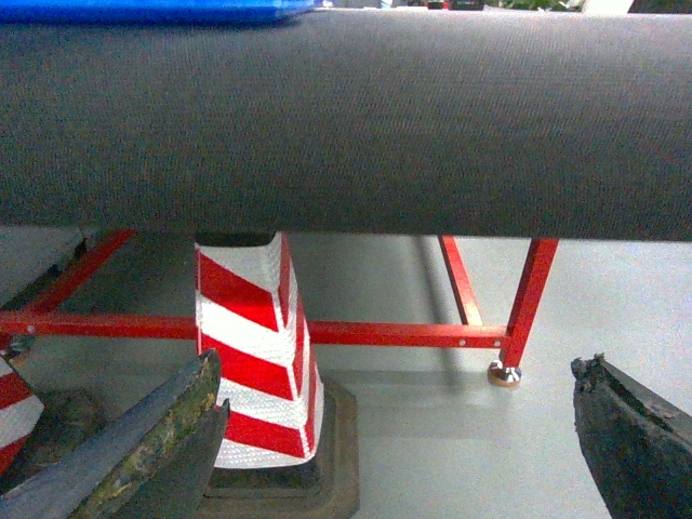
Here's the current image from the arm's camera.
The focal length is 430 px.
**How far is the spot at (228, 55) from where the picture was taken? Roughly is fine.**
17 centimetres.

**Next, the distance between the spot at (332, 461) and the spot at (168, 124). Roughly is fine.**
79 centimetres.

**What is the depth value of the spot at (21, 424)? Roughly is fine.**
78 centimetres.

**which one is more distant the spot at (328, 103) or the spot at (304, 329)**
The spot at (304, 329).

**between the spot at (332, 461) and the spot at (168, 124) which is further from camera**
The spot at (332, 461).

